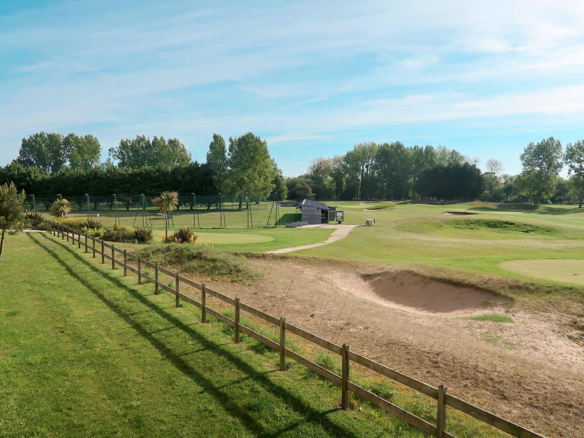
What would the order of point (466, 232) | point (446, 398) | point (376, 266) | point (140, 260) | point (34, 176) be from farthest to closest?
point (34, 176)
point (466, 232)
point (376, 266)
point (140, 260)
point (446, 398)

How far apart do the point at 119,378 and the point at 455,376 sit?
260 inches

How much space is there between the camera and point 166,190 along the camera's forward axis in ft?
233

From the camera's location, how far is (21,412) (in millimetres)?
5617

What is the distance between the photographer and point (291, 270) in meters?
18.5

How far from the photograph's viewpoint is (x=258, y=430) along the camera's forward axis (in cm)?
527

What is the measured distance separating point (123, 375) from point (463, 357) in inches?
287

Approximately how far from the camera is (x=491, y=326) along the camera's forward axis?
11617 mm

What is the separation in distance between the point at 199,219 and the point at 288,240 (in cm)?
1800

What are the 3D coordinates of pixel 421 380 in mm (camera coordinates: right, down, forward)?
(2683, 3338, 7926)

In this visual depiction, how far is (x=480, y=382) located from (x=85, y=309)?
981cm

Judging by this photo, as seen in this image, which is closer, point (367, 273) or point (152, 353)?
point (152, 353)

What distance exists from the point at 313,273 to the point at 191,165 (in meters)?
66.2

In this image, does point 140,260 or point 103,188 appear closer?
point 140,260

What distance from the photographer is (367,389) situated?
6.67m

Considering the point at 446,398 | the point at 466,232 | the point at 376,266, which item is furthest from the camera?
the point at 466,232

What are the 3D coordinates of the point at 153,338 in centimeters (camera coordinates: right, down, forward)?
(-305, 263, 842)

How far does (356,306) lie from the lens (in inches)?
527

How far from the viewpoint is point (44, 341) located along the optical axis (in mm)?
8188

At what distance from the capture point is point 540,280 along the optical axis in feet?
45.9

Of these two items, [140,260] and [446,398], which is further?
[140,260]

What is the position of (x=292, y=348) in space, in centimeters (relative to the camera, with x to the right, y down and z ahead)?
(1, 266, 791)

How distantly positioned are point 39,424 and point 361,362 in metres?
4.62
